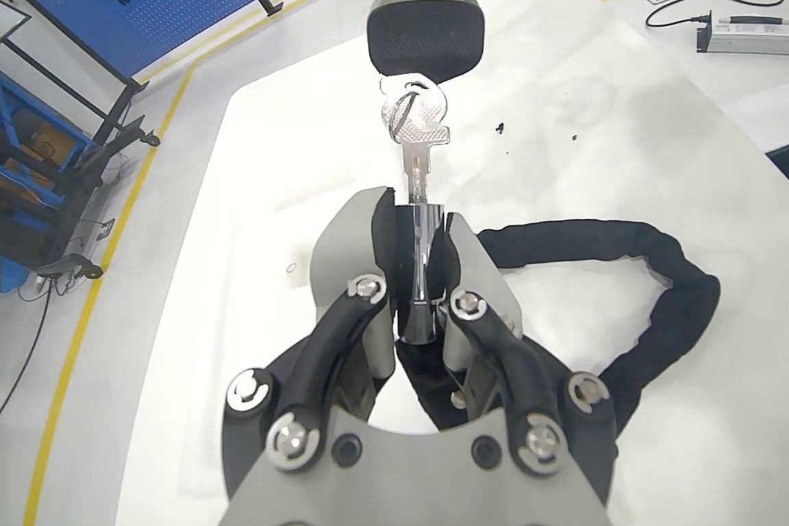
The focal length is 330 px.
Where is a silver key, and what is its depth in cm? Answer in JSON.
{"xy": [415, 107], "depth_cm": 11.7}
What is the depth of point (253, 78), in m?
2.096
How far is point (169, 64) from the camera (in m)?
2.895
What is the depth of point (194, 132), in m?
2.006
